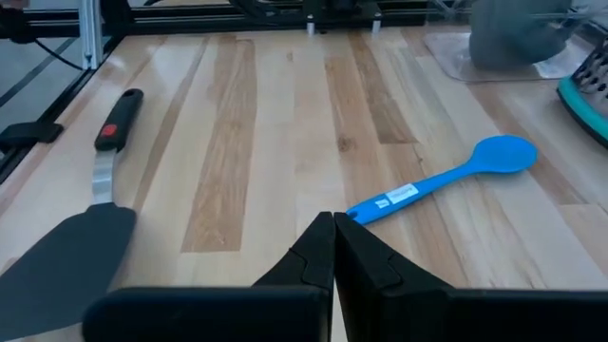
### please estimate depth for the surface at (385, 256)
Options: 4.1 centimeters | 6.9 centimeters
6.9 centimeters

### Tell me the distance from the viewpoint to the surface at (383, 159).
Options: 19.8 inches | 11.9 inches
11.9 inches

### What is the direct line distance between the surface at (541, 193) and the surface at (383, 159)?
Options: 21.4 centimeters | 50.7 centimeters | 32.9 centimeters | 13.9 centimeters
13.9 centimeters

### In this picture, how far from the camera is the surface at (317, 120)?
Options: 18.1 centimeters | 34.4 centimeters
34.4 centimeters

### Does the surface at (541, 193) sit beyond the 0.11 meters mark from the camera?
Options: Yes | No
Yes

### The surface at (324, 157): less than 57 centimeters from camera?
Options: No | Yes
Yes

